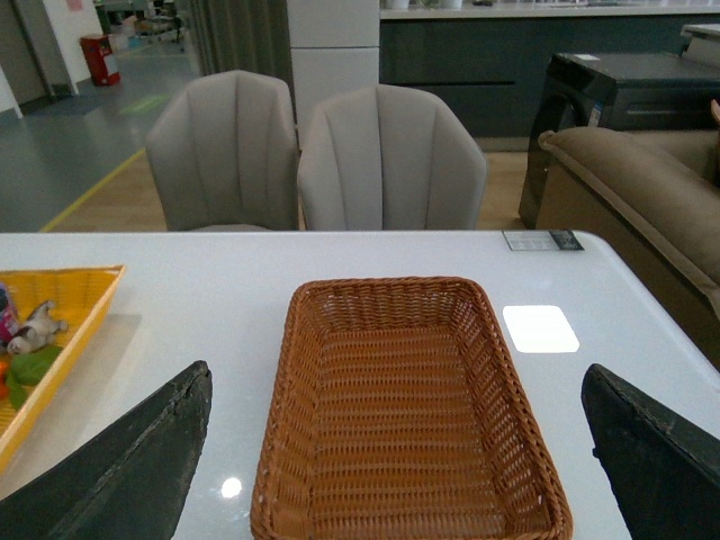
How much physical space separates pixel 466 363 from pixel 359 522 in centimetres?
22.2

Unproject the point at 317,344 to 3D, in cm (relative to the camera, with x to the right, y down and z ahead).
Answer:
(-5.2, 8.7, 55.9)

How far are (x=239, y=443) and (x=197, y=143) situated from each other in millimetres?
1127

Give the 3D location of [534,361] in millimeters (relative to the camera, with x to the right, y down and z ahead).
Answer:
(220, 109, 560)

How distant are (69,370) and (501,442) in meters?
0.494

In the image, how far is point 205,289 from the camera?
70.1cm

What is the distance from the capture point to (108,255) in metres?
0.782

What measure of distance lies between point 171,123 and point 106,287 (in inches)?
32.73

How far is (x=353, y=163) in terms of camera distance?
109.5cm

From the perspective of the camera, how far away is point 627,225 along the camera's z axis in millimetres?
1205

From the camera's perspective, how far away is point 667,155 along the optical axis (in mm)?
1272

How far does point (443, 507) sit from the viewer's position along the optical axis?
396 millimetres

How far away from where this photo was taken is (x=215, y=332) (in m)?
0.616

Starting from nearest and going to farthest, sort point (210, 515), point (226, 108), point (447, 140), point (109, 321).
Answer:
point (210, 515), point (109, 321), point (447, 140), point (226, 108)

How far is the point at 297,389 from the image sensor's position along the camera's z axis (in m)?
0.463

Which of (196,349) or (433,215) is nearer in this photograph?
(196,349)

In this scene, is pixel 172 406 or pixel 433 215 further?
pixel 433 215

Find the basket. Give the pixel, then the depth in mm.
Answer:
(405, 417), 478 mm
